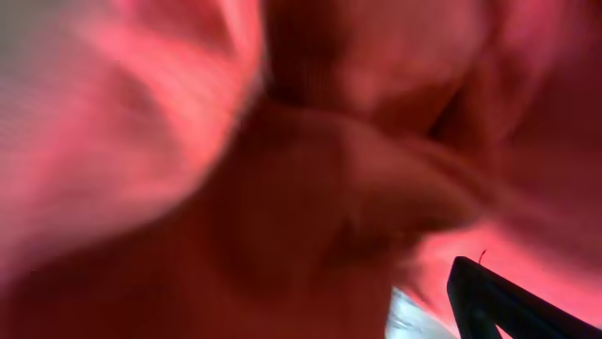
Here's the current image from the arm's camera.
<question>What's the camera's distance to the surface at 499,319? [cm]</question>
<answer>7.3 cm</answer>
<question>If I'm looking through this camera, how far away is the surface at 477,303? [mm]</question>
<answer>81 mm</answer>
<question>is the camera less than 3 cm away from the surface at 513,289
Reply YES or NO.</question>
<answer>NO</answer>
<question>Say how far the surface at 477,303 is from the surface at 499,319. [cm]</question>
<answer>0.8 cm</answer>
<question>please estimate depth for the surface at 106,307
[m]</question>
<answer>0.079 m</answer>
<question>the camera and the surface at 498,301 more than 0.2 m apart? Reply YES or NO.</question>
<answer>NO</answer>
